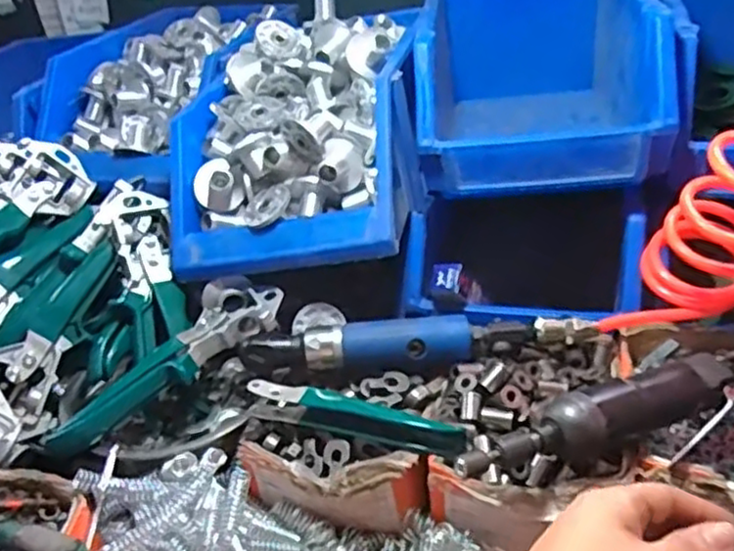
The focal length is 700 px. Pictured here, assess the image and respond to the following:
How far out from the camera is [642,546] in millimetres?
337

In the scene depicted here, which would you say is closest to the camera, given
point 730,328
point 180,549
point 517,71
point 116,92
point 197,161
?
point 180,549

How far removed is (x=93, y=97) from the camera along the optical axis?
76.0 cm

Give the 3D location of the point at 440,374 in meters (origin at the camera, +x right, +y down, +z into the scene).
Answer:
(0.056, 0.075, 0.536)

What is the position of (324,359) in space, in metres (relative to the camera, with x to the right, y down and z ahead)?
(-0.033, 0.064, 0.533)

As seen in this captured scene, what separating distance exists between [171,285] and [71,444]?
15.5 centimetres

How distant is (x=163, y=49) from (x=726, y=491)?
699 mm

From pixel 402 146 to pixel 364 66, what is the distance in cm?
9.7

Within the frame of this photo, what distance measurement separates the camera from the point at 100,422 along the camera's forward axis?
1.690 ft

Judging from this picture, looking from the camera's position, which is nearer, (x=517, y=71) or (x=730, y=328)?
(x=730, y=328)

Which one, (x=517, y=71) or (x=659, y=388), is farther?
(x=517, y=71)

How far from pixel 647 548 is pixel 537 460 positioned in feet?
0.454

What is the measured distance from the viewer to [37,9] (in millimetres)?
1047

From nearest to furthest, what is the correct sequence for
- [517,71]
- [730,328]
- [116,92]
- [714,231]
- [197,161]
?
[714,231], [730,328], [197,161], [116,92], [517,71]

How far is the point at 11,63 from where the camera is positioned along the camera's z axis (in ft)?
3.229

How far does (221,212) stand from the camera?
61.2 cm

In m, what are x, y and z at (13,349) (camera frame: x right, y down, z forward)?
(-0.289, 0.061, 0.562)

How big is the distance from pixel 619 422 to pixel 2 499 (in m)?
0.424

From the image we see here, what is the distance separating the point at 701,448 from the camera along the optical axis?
1.614 ft

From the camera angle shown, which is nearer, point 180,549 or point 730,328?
point 180,549

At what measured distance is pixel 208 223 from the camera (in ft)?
1.980

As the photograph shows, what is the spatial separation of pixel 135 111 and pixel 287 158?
260mm

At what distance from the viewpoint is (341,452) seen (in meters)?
0.491
